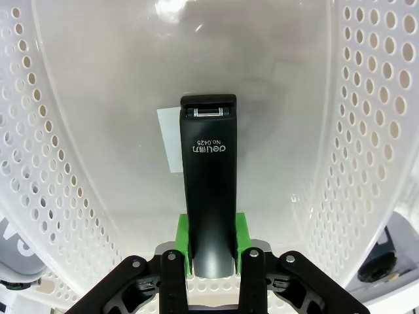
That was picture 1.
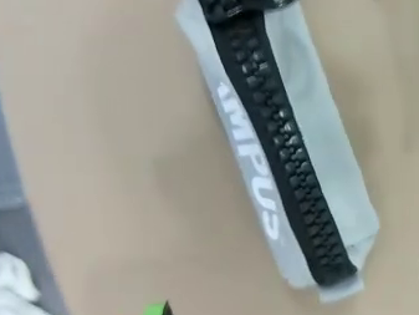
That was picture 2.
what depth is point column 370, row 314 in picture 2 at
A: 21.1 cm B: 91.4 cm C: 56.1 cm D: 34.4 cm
D
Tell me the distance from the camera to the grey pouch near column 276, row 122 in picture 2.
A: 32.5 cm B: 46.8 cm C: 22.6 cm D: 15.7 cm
C
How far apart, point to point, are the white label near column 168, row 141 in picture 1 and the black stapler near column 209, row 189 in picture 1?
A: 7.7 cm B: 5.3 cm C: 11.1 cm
B
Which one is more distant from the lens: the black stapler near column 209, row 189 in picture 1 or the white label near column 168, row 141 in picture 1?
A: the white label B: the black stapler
A
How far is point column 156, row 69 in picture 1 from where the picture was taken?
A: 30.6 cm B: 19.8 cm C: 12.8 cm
C
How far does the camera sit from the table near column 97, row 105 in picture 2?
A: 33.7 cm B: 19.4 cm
A
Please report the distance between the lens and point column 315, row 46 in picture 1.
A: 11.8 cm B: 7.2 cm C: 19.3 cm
A
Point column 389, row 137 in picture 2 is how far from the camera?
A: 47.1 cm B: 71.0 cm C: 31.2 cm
C
